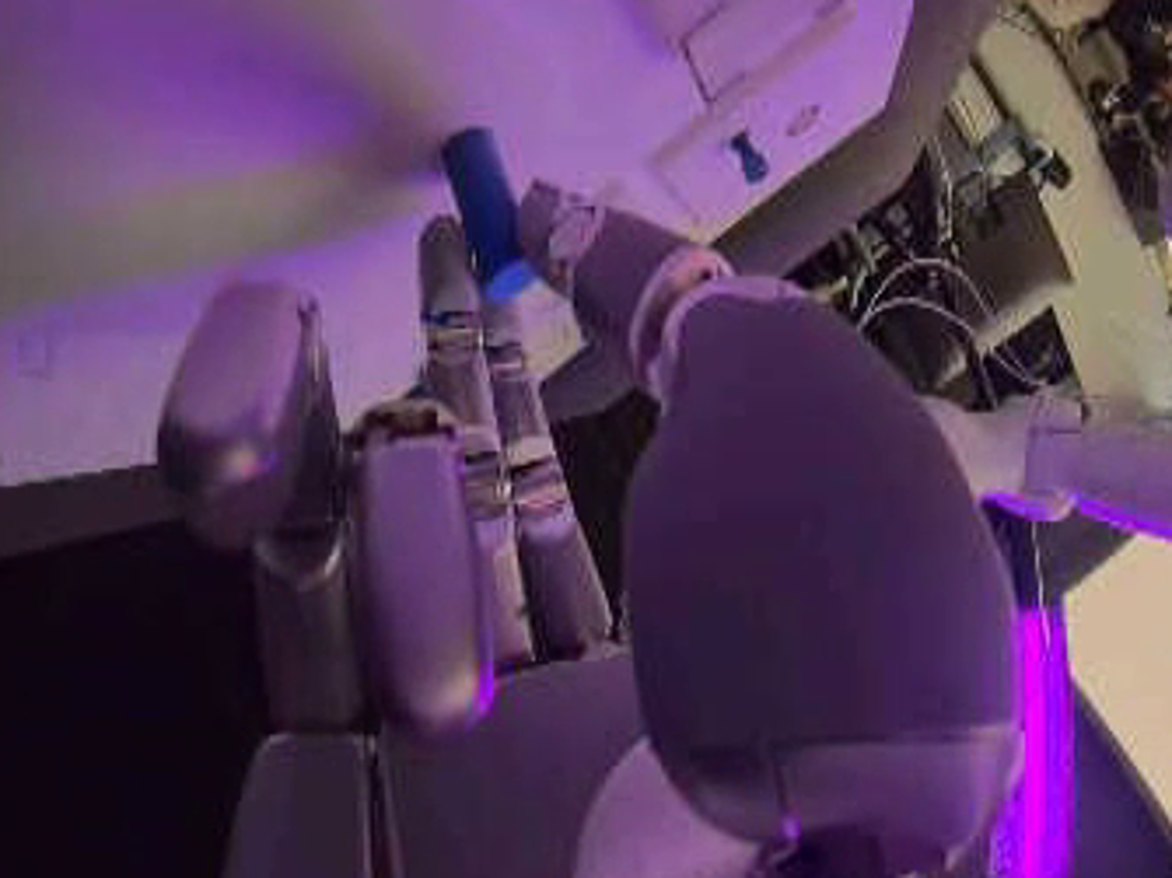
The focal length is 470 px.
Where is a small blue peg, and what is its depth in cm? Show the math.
Pixel: (481, 204)
Edges: (461, 130), (514, 293)
Span in the image = √((514 − 461)² + (293 − 130)²) = 171 px
True span ≈ 4.3 cm
Distance from the camera = focal length × true span / span in the image = 470 × 4.3 / 171 = 11.8 cm
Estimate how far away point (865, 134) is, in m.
0.35
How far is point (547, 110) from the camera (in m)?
0.15
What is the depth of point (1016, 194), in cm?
117.0
